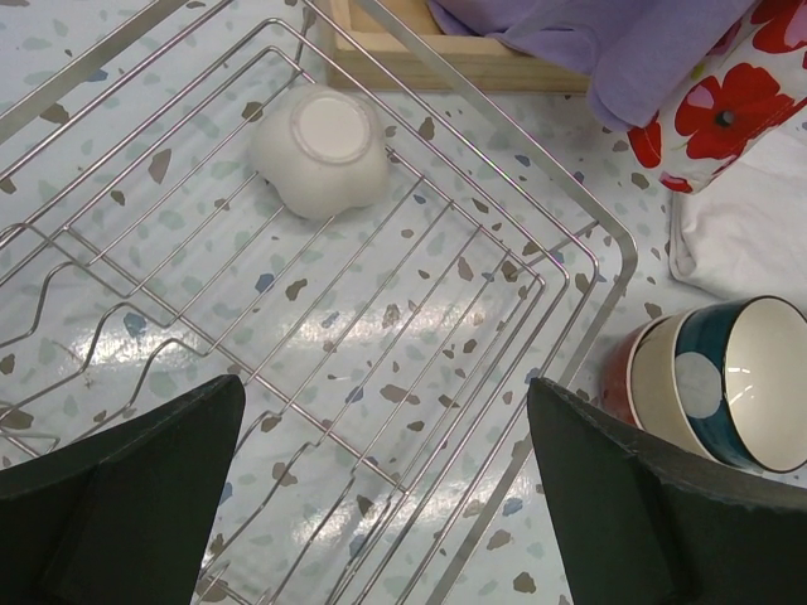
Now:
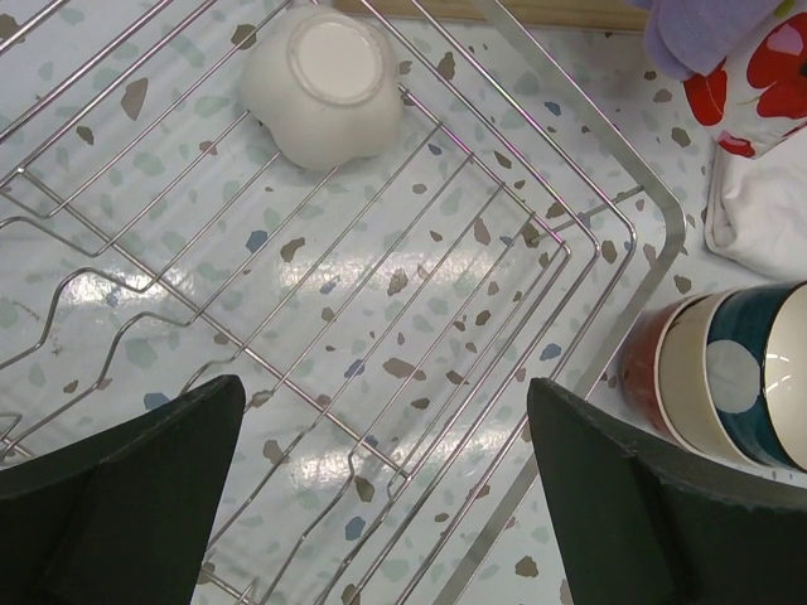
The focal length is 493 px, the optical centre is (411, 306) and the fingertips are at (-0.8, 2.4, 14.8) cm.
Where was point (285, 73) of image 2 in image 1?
[288, 140]
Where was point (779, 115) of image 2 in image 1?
[706, 156]
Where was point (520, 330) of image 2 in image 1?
[502, 356]
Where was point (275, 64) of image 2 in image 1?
[279, 133]
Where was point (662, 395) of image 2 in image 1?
[637, 409]
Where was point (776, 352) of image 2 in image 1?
[738, 365]
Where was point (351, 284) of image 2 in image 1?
[349, 318]
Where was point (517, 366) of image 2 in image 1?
[500, 387]
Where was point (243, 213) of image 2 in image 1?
[253, 259]
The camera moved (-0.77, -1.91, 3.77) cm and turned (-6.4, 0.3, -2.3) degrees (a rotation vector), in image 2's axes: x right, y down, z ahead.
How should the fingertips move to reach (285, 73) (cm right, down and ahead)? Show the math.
Same point in image 1: (288, 140)
Lens distortion: small
Without the rotation = (288, 140) rotated by (6.4, -0.3, 2.3) degrees = (288, 71)
Shift in x = 288 − 285 = 3 px, too small to triangulate
Depth ≈ 26.2 cm
Right of the camera = (x − centre x) × depth ÷ focal length = (285 − 411) × 26.2 ÷ 493 = -6.7 cm
Down from the camera = (y − centre y) × depth ÷ focal length = (73 − 306) × 26.2 ÷ 493 = -12.4 cm
Offset = (right, down, depth) − fingertips = (-6.7, -12.4, 26.2) − (-0.8, 2.4, 14.8) = (-5.9, -14.8, 11.4) cm
Would closing now pinch that exact spot? no
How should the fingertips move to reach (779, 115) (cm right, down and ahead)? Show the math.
Same point in image 1: (706, 156)
Lens distortion: small
Without the rotation = (706, 156) rotated by (6.4, -0.3, 2.3) degrees = (721, 107)
Shift in x = 721 − 779 = -58 px
Pixels from centre = 721 − 411 = 310 px
Depth = (focal length × move right − pixels from centre × move ahead) ÷ shift = (493 × (-0.77) − 310 × 3.77) ÷ (-58) = (-379.61 − 1168.7) ÷ (-58) = -1548.31 ÷ (-58) = 26.7 cm
Right of the camera ≈ 20.2 cm
Down from the camera ≈ -10.5 cm
Offset = (right, down, depth) − fingertips = (20.2, -10.5, 26.7) − (-0.8, 2.4, 14.8) = (21.0, -12.9, 11.9) cm
Would closing now pinch that exact spot? no
